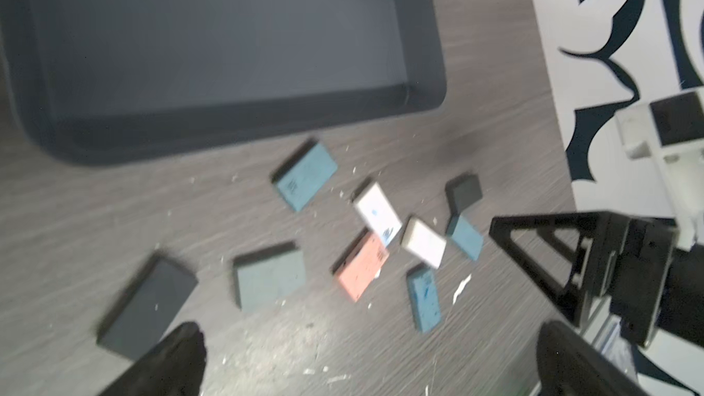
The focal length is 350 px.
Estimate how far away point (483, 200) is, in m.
0.394
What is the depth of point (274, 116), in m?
0.248
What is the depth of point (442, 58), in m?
0.306
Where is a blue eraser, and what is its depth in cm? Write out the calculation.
Location: (311, 170)
Edge pixels: (284, 199), (329, 155)
Span in the image = sqrt((329 - 284)^2 + (199 - 155)^2) = 63 px
Actual span ≈ 4.5 cm
Distance = focal length * actual span / span in the image = 350 * 4.5 / 63 = 25.0 cm
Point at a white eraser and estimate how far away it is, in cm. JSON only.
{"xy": [423, 241], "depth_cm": 31.7}
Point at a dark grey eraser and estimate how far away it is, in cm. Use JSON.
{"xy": [135, 330], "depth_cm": 18.3}
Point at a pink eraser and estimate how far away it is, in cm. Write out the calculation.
Location: (363, 263)
Edge pixels: (344, 289), (381, 240)
Span in the image = sqrt((381 - 344)^2 + (289 - 240)^2) = 61 px
Actual span ≈ 4.6 cm
Distance = focal length * actual span / span in the image = 350 * 4.6 / 61 = 26.4 cm
